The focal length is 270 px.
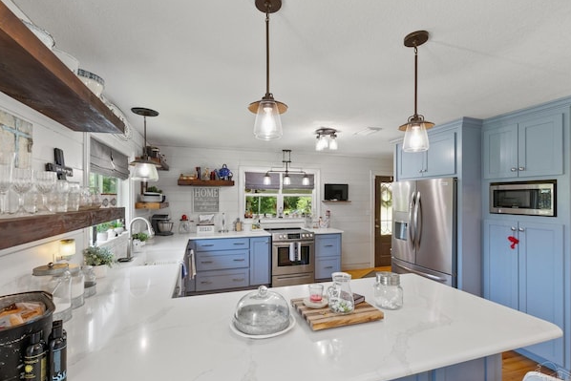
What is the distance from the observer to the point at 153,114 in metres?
2.62

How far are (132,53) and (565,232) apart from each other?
3.45 m

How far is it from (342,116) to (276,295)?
2.04m

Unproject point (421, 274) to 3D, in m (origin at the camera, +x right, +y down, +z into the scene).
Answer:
(1.56, 0.97, 3.13)

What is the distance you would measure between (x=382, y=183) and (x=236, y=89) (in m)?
4.26

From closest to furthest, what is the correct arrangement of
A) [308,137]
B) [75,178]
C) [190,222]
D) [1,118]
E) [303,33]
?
[1,118]
[303,33]
[75,178]
[308,137]
[190,222]

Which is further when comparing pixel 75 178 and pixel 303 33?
pixel 75 178

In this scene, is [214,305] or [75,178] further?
[75,178]

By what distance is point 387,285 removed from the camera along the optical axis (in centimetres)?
143

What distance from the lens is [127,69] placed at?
174 centimetres

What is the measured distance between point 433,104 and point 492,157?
99 cm

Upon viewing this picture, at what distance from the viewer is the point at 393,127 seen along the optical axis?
10.4ft

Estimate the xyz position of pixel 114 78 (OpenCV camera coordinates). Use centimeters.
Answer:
(-120, -78, 188)

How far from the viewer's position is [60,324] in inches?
32.6

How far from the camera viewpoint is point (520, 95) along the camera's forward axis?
220 cm

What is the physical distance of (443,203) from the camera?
2878 mm

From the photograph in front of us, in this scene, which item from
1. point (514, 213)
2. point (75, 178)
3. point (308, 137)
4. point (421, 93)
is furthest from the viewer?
point (308, 137)

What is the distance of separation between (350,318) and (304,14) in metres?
1.38

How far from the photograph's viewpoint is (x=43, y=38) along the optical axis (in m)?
0.92

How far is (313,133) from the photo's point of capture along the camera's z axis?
344cm

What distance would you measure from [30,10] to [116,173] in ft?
5.50

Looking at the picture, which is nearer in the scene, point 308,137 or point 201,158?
point 308,137

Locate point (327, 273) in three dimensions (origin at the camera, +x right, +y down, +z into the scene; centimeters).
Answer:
(70, 138, 449)
